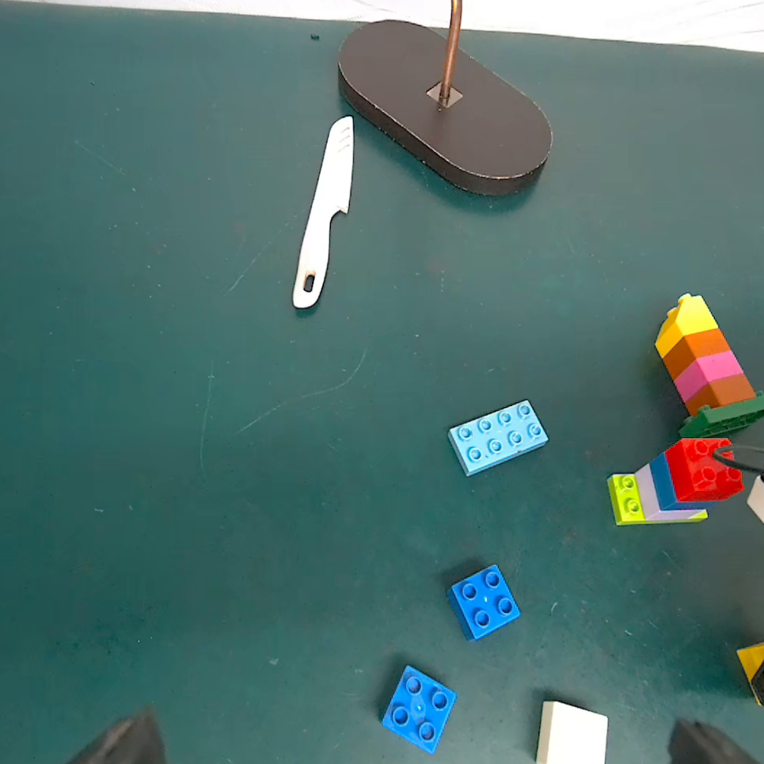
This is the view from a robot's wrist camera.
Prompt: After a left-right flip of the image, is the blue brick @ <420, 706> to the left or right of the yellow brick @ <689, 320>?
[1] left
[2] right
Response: [2] right

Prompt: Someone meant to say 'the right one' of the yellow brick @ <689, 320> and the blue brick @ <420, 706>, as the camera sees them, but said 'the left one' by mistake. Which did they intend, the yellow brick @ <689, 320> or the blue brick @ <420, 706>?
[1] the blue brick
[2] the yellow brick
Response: [2] the yellow brick

